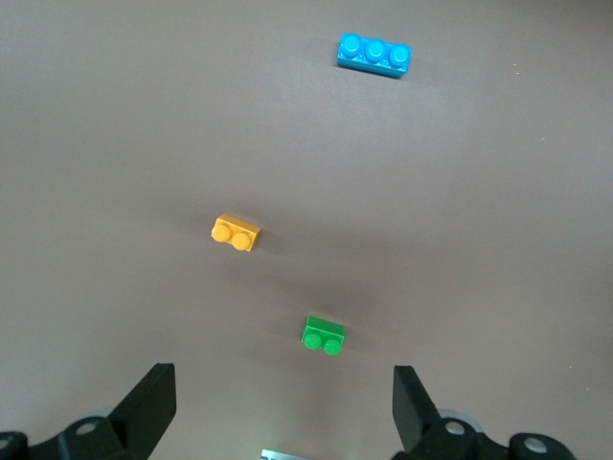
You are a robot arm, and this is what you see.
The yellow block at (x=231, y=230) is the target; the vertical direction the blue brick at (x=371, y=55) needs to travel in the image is down.
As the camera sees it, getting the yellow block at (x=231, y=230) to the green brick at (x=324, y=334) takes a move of 13.8 cm right, 16.3 cm down and 3.4 cm forward.
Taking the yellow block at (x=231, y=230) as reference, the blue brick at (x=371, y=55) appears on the right side in the photo.
